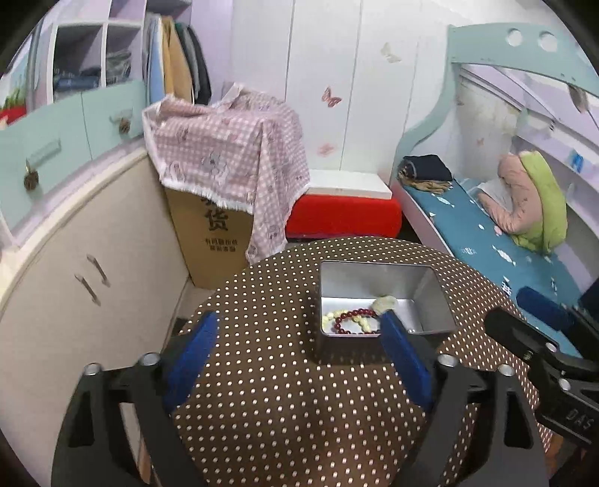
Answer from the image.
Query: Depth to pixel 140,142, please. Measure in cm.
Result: That's 71 centimetres.
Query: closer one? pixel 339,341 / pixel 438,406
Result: Pixel 438,406 sits closer.
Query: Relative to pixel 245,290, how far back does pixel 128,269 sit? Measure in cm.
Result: Just about 32 centimetres.
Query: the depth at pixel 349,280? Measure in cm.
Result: The depth is 27 centimetres.
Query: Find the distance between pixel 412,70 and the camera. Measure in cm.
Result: The camera is 102 centimetres from pixel 412,70.
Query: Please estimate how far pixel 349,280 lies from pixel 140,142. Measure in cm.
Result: About 97 centimetres.
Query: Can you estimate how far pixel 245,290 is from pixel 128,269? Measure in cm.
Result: Somewhere around 60 centimetres.
